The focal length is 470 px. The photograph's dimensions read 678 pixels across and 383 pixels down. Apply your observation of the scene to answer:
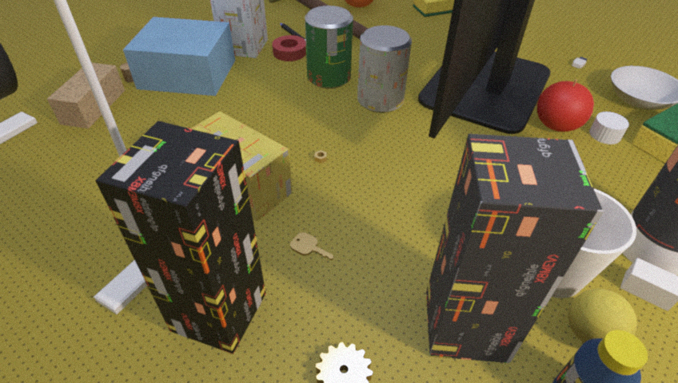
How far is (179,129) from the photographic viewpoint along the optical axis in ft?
1.148

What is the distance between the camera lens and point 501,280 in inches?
13.68

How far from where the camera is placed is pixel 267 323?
18.31 inches

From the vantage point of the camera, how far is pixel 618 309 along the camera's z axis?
0.418 metres

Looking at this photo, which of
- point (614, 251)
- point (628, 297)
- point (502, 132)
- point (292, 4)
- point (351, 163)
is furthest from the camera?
point (292, 4)

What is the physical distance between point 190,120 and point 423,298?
437mm

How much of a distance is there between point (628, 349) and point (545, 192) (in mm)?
154

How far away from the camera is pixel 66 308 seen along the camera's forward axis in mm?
474

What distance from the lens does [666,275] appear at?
47.9cm

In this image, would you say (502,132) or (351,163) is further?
(502,132)

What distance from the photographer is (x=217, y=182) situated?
0.327 metres

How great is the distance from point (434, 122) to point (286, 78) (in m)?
0.341

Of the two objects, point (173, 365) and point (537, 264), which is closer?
point (537, 264)

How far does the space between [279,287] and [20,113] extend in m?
0.499

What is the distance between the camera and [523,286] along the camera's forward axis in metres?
0.351

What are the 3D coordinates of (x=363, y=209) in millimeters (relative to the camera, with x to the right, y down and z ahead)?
(30, 22, 577)

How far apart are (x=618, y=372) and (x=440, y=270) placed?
5.98 inches

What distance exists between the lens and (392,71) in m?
0.667

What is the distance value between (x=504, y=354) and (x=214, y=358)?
26.9cm

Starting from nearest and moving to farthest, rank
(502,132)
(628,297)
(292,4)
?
(628,297)
(502,132)
(292,4)

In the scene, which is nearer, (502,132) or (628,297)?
(628,297)

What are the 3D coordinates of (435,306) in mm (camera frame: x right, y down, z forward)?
(89, 106, 430)

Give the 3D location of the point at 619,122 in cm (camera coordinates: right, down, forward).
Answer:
(40.2, -9.9, 66.8)
